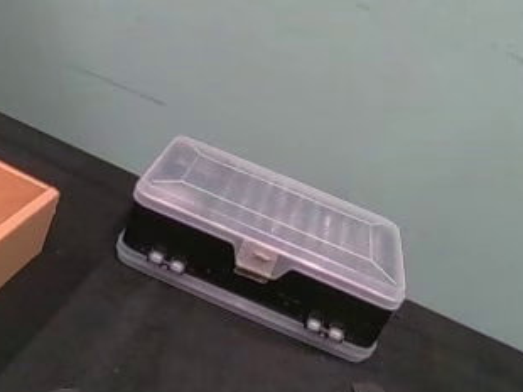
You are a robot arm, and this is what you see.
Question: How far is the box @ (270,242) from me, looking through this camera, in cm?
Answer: 35.1 centimetres

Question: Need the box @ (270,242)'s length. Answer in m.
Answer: 0.151 metres

